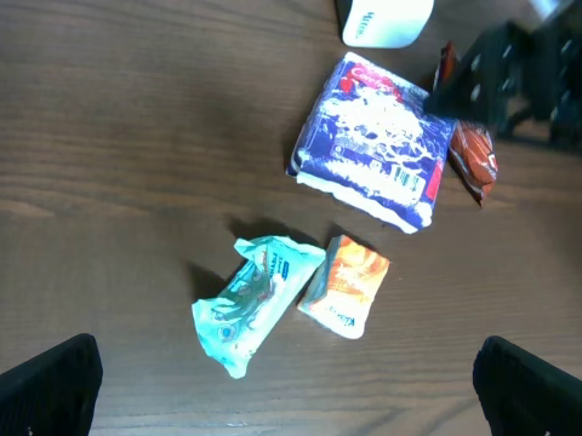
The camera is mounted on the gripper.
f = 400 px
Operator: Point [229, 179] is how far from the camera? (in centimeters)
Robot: Seen from the camera, point [229, 179] lies at a depth of 36.0 cm.
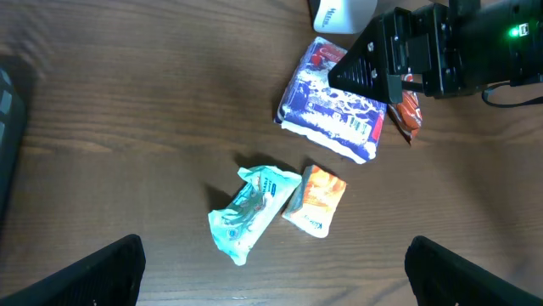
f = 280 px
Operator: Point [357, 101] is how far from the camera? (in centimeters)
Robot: Seen from the camera, point [357, 101] lies at a depth of 33.6 cm.
